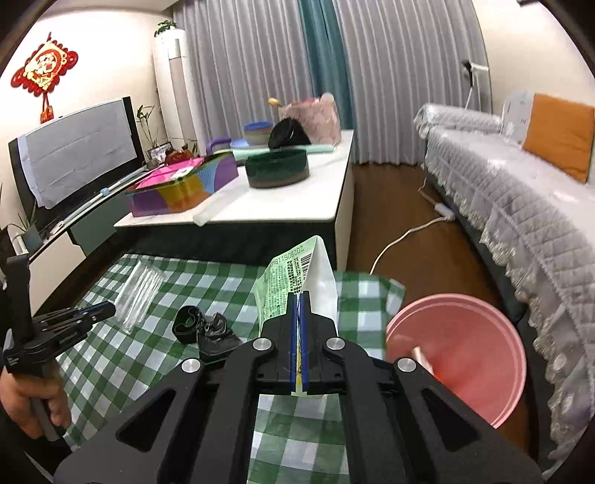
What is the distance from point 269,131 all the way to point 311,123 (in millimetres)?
169

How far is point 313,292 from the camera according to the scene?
126mm

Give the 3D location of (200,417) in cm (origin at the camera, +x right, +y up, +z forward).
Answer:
(-2.9, -5.2, 5.0)

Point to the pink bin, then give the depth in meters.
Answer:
(461, 357), 0.322 meters

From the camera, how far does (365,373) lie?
0.202ft

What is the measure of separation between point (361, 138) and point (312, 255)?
2.091 meters

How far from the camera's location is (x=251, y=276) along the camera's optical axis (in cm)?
39.4

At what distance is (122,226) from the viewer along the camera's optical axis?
471mm

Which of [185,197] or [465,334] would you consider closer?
[465,334]

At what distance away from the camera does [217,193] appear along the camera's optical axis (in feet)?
1.651

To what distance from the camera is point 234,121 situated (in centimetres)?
201.9

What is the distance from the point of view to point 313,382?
0.209ft

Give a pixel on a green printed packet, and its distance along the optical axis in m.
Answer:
[294,276], 0.134 m

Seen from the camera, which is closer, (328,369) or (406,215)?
(328,369)

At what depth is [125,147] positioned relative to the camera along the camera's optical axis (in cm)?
124.3

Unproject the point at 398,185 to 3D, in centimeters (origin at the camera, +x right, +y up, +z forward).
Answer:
(72.6, 42.3, 148.4)

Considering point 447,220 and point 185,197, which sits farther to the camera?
point 447,220

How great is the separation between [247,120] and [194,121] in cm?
53.3

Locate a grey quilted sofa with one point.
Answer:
(521, 209)

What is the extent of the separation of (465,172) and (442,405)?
3.430ft
